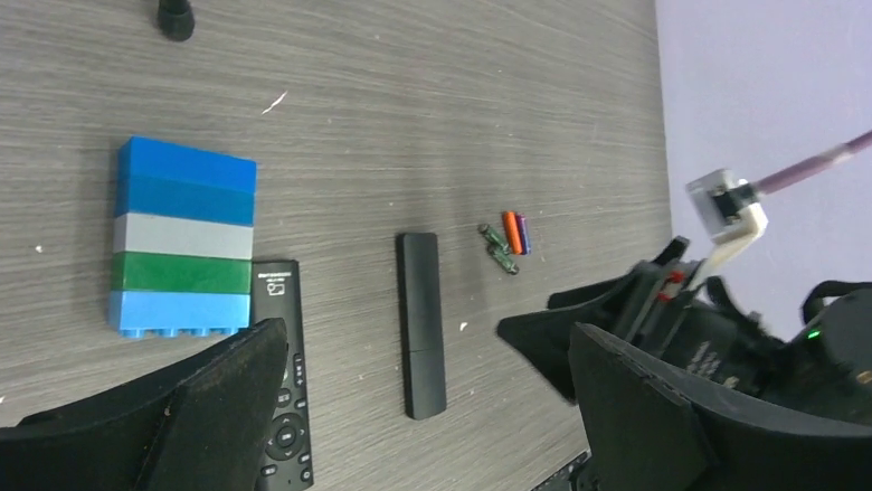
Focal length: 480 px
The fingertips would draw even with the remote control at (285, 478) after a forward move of 1.4 centimeters.
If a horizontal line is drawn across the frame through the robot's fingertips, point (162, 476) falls below it.
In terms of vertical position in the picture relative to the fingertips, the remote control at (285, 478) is further down.
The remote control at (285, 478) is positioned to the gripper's left.
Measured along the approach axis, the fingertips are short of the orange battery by 27.1 centimeters.
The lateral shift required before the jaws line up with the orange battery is 7.8 centimeters right.
